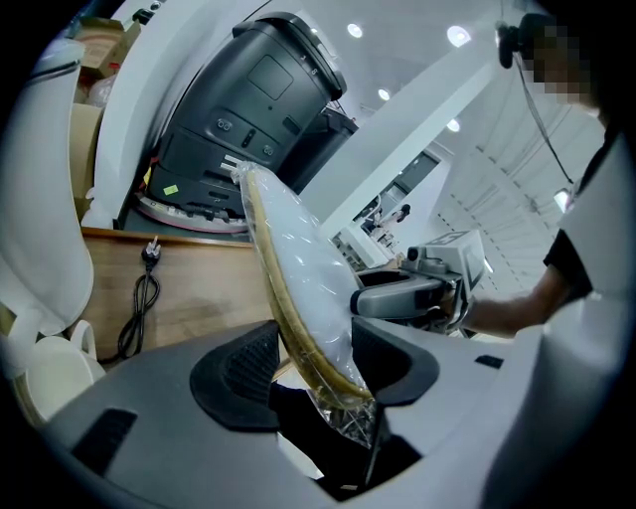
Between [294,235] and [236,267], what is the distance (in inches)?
9.87

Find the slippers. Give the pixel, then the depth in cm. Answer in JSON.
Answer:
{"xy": [297, 268], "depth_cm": 10.8}

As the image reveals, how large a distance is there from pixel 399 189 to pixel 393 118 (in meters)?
5.804

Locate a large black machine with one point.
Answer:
(248, 109)

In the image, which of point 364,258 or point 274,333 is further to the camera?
point 364,258

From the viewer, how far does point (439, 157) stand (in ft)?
12.967

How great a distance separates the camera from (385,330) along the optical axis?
68 mm

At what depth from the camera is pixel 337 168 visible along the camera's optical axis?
679mm

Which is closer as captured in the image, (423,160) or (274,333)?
(274,333)

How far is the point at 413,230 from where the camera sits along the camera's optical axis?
14.767 ft

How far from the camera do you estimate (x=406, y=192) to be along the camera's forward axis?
4972 millimetres

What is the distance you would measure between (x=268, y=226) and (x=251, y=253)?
0.287 m

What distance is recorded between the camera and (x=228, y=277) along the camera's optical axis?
277mm

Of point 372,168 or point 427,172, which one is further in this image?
point 427,172

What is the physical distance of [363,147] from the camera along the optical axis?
0.609 metres

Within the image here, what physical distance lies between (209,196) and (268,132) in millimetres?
400

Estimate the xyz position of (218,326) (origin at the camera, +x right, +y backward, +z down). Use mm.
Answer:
(-162, -205, 127)

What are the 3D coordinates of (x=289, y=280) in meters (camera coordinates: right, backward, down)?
(-0.018, -0.100, 0.021)

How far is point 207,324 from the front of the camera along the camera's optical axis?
19.4 cm
